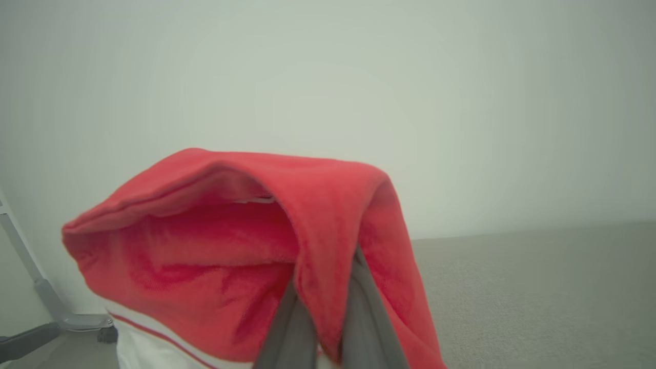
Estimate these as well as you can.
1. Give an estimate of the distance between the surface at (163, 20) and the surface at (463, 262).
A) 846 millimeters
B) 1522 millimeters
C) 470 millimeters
A
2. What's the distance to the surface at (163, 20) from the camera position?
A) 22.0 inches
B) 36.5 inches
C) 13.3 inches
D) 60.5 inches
A
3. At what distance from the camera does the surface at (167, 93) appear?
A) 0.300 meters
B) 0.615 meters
B
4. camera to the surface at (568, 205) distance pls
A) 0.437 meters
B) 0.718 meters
B
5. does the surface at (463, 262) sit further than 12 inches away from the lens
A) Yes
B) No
A
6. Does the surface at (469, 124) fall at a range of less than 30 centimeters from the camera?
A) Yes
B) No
B
